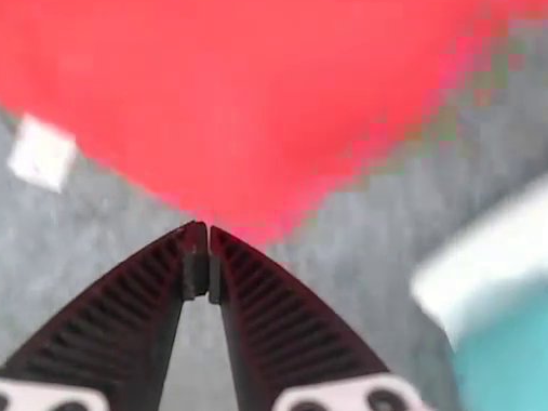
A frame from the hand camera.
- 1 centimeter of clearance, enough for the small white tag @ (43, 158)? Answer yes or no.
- no
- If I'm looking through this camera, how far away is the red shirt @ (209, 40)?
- about 16.5 centimeters
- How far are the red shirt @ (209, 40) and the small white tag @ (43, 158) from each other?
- about 7.7 centimeters
